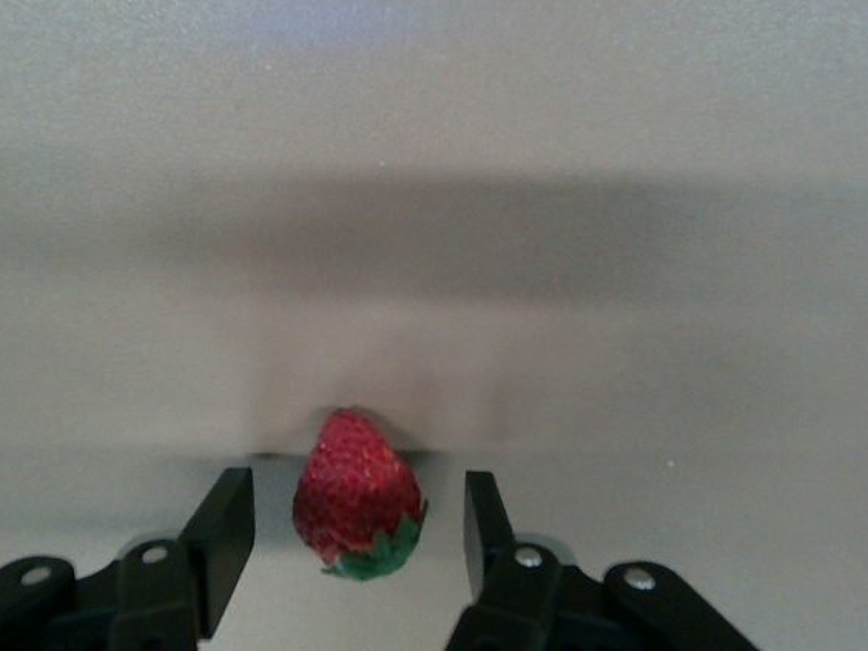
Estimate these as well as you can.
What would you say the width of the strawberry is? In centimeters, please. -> 3.0
